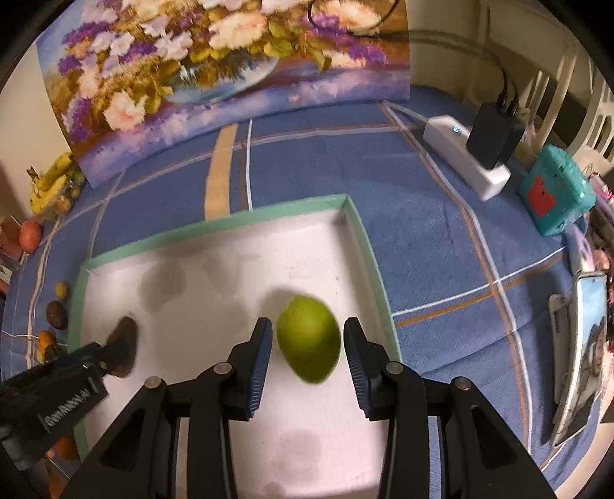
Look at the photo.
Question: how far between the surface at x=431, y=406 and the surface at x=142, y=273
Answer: around 24.3 cm

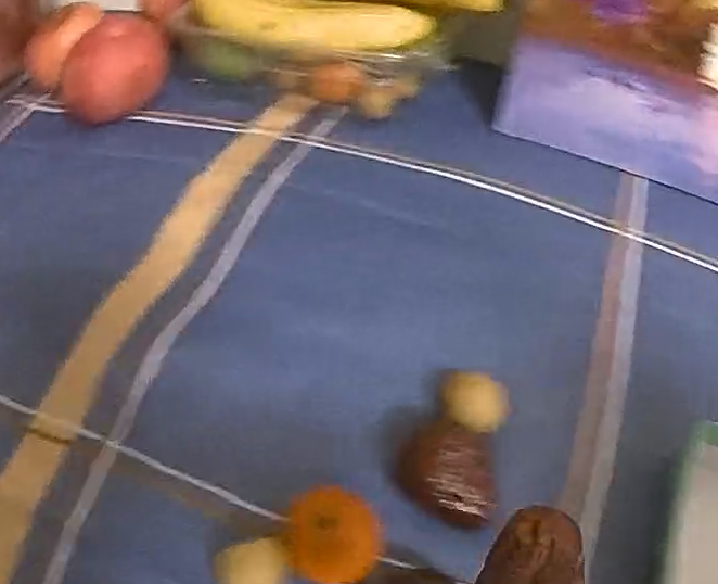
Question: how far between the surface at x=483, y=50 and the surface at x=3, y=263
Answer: around 36.2 cm

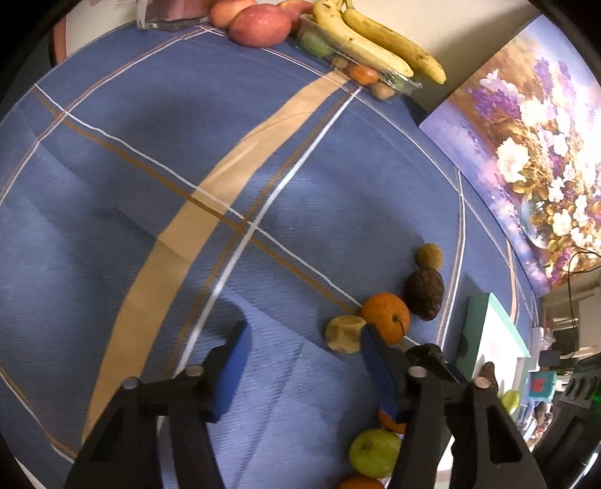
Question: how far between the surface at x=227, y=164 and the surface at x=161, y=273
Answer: around 8.2 cm

